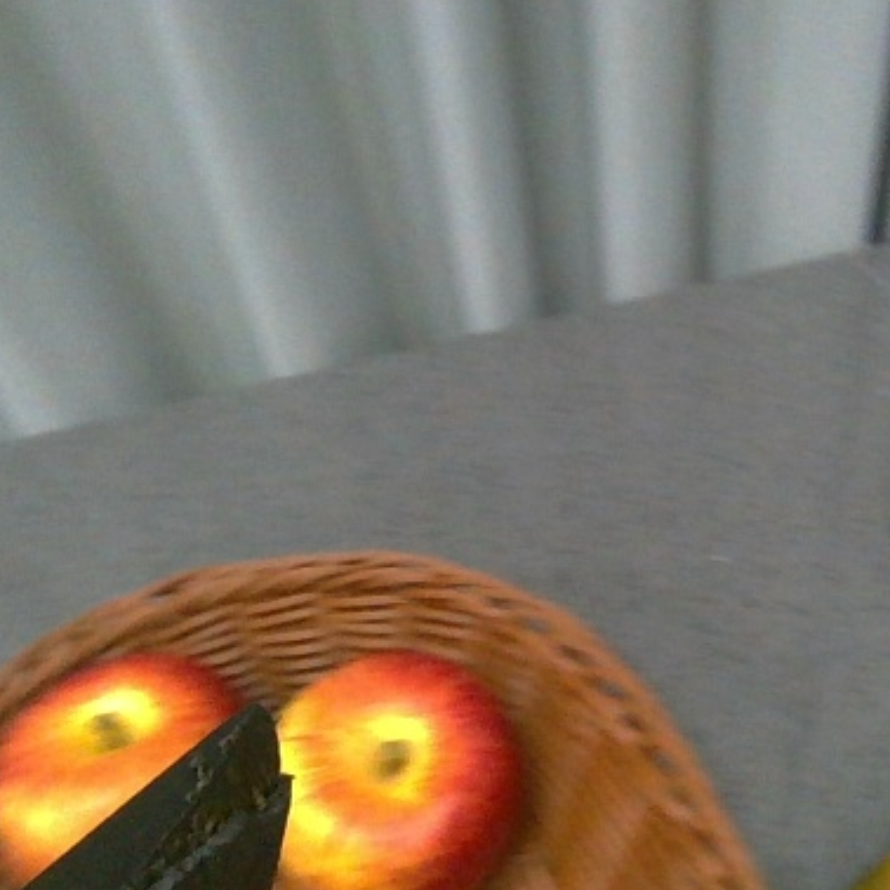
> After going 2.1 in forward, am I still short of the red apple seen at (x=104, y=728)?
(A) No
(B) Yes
(B)
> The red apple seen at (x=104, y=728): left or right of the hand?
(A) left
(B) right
(A)
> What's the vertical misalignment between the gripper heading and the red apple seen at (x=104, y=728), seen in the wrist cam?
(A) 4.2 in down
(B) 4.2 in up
(A)
